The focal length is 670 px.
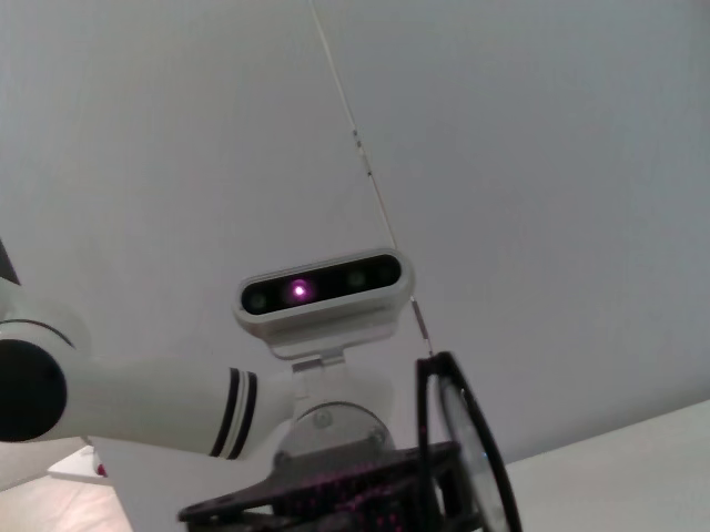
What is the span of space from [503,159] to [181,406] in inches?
17.53

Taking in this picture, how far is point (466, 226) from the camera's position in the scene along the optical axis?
0.730 m

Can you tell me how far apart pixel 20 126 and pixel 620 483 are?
0.708m

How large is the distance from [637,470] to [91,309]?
0.593 metres

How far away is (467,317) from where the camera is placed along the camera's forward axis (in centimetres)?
74.7

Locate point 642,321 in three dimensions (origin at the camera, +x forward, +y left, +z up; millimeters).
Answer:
(750, -310, -60)

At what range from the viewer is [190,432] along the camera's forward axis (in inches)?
16.89

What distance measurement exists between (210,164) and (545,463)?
48.6 centimetres

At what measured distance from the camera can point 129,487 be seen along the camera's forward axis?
743mm

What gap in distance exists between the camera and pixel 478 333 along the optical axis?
751mm

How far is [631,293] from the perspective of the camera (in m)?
0.744

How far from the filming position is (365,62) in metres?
0.700

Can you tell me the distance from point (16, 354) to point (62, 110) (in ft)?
1.353

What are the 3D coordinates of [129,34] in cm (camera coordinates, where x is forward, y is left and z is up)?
(69.3, 23.8, 23.8)

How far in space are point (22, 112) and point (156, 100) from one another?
0.139 metres

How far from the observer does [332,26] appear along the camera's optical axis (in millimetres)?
694

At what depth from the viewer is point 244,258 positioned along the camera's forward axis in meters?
0.730

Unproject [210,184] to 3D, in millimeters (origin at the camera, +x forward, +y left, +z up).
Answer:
(717, 162, 89)
